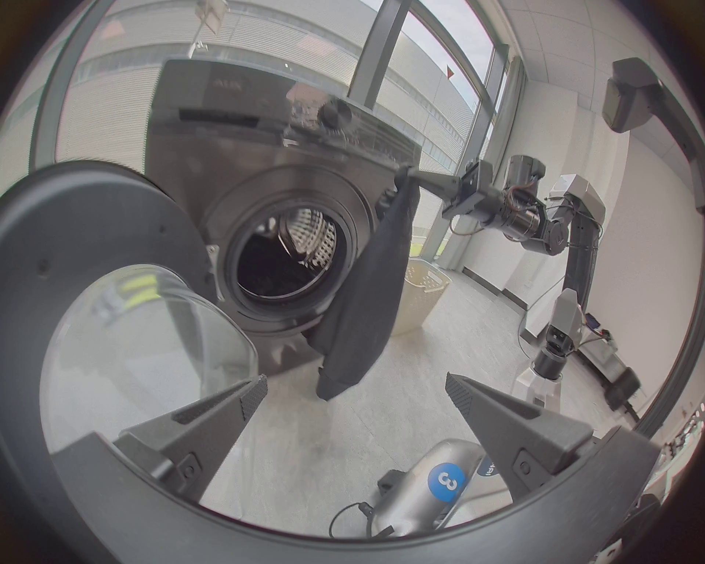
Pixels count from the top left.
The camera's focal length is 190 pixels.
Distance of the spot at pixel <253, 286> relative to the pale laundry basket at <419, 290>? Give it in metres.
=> 0.67m
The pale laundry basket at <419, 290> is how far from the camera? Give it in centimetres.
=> 84cm
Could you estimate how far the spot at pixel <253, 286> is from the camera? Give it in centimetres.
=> 51cm
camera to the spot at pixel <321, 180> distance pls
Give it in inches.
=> 14in
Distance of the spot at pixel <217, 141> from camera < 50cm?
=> yep
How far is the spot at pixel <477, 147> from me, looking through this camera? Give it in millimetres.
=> 1455mm
